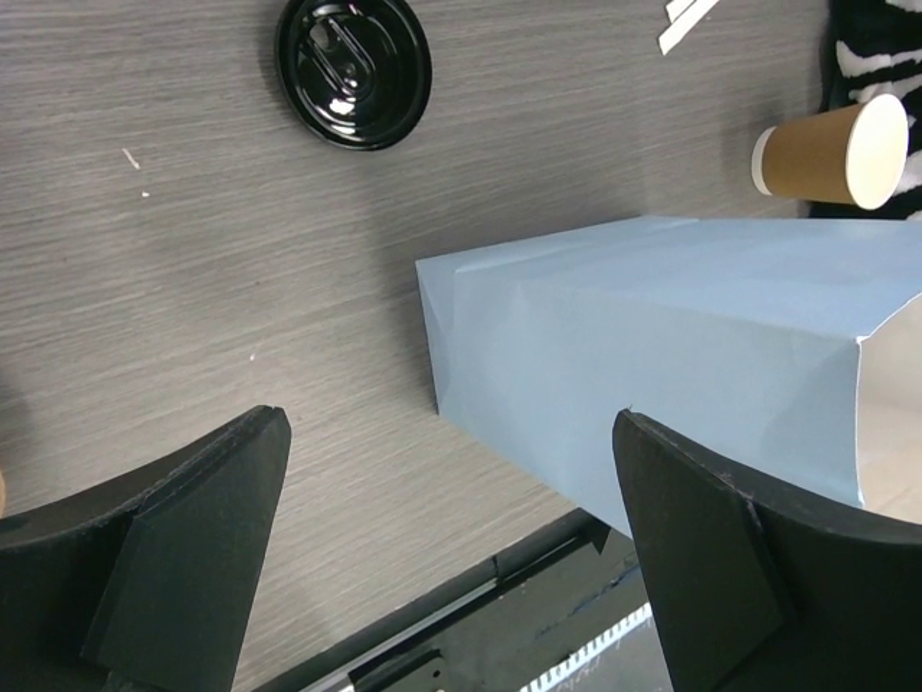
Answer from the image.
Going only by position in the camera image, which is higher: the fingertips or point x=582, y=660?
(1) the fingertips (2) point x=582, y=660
1
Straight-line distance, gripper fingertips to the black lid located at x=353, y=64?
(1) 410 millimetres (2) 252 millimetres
2
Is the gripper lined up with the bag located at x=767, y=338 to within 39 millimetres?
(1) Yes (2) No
2
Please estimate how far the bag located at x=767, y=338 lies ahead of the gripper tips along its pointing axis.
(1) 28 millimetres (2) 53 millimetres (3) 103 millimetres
1
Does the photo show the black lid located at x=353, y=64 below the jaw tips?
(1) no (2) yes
1
